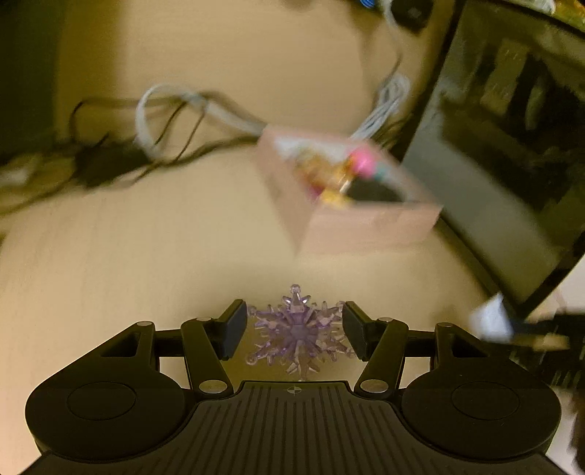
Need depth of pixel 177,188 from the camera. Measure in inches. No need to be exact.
About 13 inches

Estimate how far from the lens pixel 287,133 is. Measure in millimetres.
About 389 millimetres

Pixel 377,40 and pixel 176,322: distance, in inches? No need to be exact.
About 20 inches

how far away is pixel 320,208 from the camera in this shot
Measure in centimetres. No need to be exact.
About 26 centimetres

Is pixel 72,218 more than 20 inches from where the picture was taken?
No

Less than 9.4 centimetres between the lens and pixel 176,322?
No

